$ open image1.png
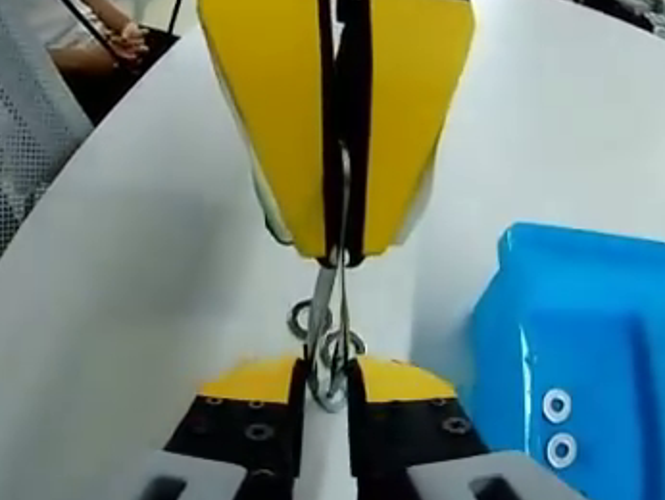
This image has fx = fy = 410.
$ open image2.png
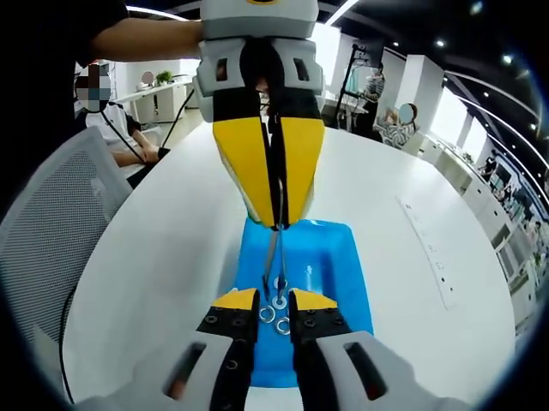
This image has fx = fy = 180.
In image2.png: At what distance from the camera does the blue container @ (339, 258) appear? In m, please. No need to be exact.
about 0.20 meters
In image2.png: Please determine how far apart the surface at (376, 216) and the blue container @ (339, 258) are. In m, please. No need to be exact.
about 0.16 meters
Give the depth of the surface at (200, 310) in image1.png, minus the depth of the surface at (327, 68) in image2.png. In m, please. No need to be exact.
-2.78 meters
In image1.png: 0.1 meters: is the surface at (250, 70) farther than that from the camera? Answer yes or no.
no
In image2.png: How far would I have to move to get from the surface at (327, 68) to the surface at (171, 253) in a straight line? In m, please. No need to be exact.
about 4.37 meters
